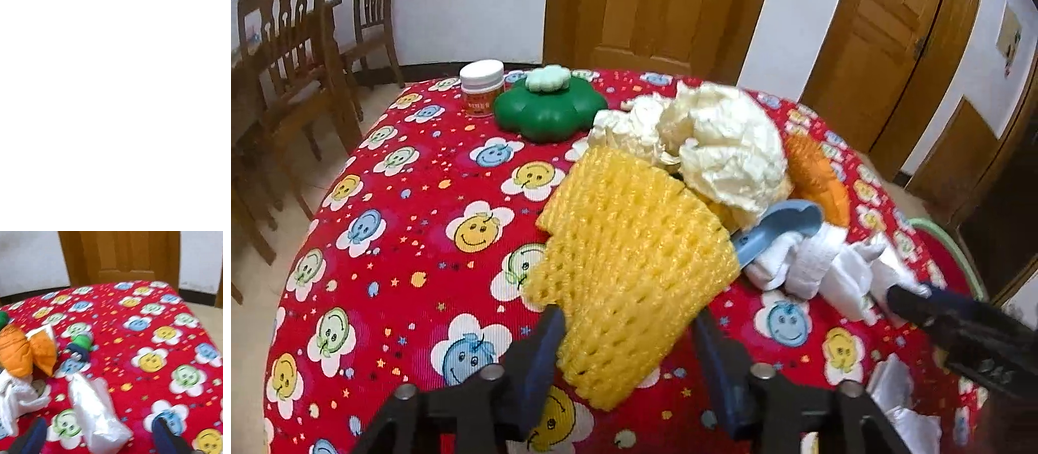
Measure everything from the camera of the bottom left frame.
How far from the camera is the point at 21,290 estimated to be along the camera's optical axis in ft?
5.709

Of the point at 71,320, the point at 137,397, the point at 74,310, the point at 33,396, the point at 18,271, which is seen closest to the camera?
the point at 33,396

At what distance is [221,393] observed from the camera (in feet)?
0.472

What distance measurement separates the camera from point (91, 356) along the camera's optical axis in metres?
0.205

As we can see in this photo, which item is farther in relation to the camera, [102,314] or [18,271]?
[18,271]

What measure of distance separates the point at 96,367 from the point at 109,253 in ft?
5.245

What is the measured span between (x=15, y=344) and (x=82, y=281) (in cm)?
165.8

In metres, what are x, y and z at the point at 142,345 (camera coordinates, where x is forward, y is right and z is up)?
(0.209, 0.037, -0.003)

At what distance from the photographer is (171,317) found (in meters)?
0.251

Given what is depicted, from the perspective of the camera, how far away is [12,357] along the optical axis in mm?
136

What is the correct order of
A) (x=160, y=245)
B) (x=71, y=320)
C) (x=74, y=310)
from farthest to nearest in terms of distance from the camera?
1. (x=160, y=245)
2. (x=74, y=310)
3. (x=71, y=320)

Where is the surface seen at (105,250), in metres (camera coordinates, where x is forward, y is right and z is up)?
(1.504, -0.047, 0.887)

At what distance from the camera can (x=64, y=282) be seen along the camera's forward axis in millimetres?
1604

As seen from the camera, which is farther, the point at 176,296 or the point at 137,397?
the point at 176,296

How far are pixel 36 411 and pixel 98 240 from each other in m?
1.667

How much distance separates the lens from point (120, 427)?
107mm

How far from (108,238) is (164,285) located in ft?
4.476

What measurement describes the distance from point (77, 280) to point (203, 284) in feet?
3.726

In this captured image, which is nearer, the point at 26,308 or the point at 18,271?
the point at 26,308

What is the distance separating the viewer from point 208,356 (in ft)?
0.603

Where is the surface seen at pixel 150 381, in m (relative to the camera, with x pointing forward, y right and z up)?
(0.166, 0.039, -0.037)

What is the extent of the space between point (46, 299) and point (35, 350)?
0.755 feet

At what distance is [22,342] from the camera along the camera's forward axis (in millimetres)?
147
